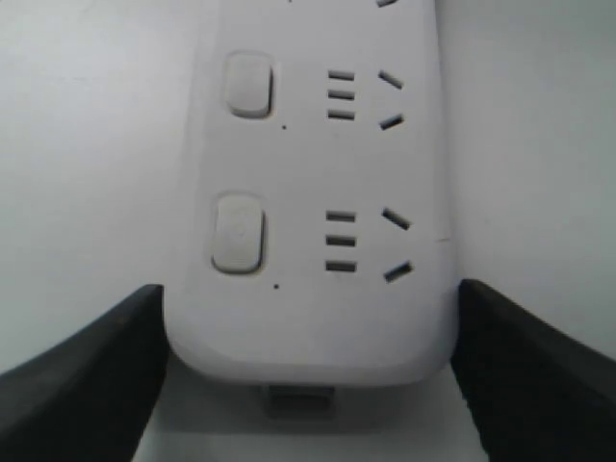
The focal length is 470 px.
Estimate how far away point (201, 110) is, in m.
0.125
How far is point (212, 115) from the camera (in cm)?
12.4
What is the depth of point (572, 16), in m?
0.192
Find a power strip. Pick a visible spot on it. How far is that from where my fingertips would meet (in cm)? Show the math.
Where the fingertips would meet: at (313, 335), depth ≈ 12.0 cm
Power strip: at (321, 170), depth ≈ 12.3 cm
Forward = object depth − fingertip depth = 12.3 − 12.0 = 0.3 cm
Right of the fingertips ≈ 0.2 cm
Down from the fingertips ≈ -4.2 cm
Straight-line distance = √(forward² + right² + down²) = √(0.3² + 0.2² + (-4.2)²) = 4.2 cm
